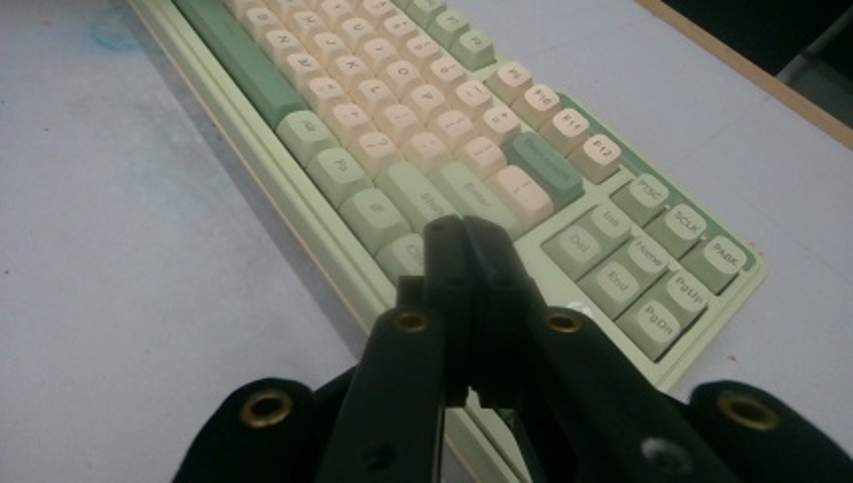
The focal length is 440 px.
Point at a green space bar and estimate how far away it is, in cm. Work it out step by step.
Position in the image: (268, 89)
Opposite edges: (223, 67), (255, 42)
Size in pixels = √((255 - 223)² + (67 - 42)²) = 41 px
Physical size ≈ 1.8 cm
Distance from the camera = focal length × physical size / size in pixels = 440 × 1.8 / 41 = 19.3 cm
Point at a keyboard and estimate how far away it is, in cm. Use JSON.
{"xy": [395, 127], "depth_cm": 18.2}
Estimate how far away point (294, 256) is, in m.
0.17
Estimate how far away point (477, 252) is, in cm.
9.4
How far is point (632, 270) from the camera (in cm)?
16.4
